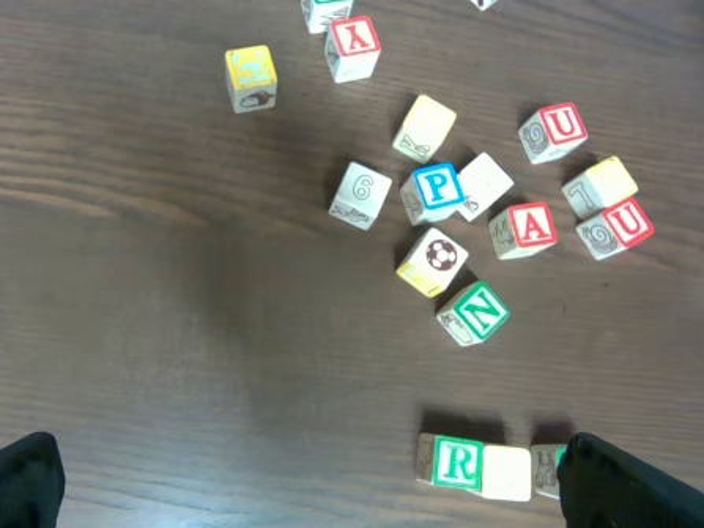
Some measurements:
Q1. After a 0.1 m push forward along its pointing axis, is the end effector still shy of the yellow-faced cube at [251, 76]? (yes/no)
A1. Yes

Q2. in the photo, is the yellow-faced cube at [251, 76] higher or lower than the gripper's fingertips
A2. Higher

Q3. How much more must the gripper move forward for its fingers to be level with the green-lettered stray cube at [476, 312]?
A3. 0.211 m

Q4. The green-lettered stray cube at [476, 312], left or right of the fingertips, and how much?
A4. 0.107 m to the right

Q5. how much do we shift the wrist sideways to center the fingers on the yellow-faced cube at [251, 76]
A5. 0.037 m to the left

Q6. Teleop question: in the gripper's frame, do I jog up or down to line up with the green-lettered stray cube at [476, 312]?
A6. Down

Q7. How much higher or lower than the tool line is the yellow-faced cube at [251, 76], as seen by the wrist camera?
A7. 0.047 m up

